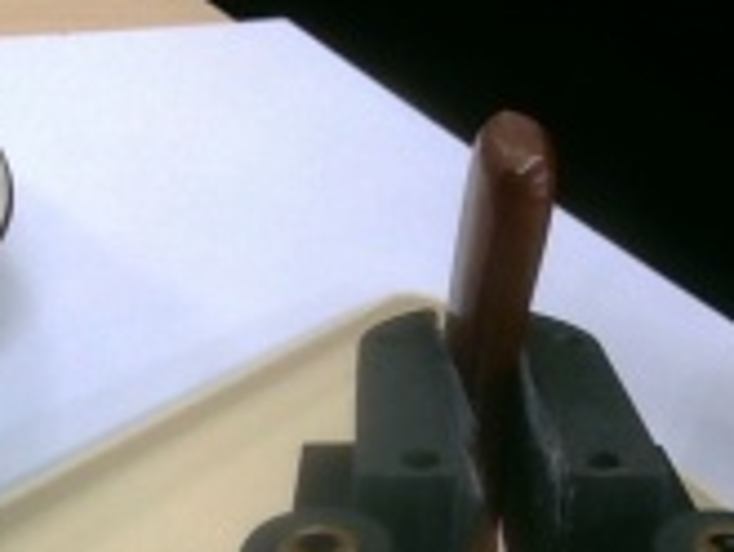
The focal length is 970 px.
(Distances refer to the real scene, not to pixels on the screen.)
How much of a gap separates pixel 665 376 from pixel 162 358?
0.262 metres

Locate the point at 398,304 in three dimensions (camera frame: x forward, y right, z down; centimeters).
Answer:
(39.3, 1.3, 1.2)

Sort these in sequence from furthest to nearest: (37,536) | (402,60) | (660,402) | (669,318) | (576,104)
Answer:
(402,60) > (576,104) > (669,318) > (660,402) > (37,536)

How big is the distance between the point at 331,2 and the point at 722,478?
3.665 feet

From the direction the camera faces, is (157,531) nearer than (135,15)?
Yes

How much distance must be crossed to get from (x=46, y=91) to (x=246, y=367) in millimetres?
192

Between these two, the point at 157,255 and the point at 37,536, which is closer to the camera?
the point at 37,536

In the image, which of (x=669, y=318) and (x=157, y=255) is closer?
(x=157, y=255)

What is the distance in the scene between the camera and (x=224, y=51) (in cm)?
56.3

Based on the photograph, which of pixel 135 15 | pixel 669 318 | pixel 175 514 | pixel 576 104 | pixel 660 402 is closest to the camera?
pixel 175 514

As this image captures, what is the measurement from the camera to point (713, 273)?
4.051 ft

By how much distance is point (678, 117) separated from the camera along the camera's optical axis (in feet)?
3.945

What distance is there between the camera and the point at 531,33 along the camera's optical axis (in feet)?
4.164

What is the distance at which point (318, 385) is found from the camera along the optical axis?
340mm

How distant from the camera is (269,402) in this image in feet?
1.041

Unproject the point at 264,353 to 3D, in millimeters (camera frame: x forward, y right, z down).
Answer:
(348, -37, 28)

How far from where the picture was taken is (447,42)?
133.1 cm

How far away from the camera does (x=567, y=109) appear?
127.1 cm

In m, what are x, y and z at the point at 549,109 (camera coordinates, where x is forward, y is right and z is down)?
(1.282, 0.241, -0.218)

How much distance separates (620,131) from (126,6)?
2.573ft

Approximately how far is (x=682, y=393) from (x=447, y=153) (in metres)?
0.210

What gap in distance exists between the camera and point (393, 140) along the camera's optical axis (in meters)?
0.570

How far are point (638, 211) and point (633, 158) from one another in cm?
7.0
